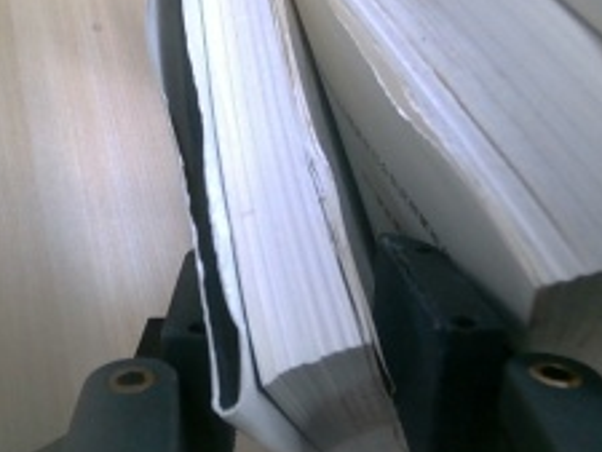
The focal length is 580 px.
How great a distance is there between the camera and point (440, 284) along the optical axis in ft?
0.27

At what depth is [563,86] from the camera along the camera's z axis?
0.311 ft

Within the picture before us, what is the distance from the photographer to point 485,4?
0.10m

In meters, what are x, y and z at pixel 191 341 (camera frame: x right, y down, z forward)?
(-0.014, 0.015, 0.072)

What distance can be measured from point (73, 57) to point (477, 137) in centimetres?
25.4

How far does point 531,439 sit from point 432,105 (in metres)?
0.05

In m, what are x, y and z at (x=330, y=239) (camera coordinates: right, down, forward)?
(0.004, 0.002, 0.080)

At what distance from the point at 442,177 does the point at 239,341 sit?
0.127 feet

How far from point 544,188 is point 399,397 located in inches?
1.40

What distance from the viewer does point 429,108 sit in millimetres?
91

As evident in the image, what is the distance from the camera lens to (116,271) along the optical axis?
235mm

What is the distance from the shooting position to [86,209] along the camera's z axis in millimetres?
244

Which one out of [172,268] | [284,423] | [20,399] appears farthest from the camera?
[172,268]

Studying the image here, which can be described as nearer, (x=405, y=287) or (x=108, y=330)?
(x=405, y=287)

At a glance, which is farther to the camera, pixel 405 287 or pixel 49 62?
pixel 49 62

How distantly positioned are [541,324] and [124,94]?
0.833ft

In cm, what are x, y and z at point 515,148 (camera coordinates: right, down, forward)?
(3.1, -1.1, 8.8)

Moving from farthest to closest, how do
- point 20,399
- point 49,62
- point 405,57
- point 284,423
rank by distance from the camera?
point 49,62 → point 20,399 → point 405,57 → point 284,423

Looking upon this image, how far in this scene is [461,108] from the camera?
0.301 ft

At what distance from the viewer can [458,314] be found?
75 mm

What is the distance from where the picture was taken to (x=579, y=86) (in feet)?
0.31

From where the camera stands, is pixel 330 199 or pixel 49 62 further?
pixel 49 62

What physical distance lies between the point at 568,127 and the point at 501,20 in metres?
0.03
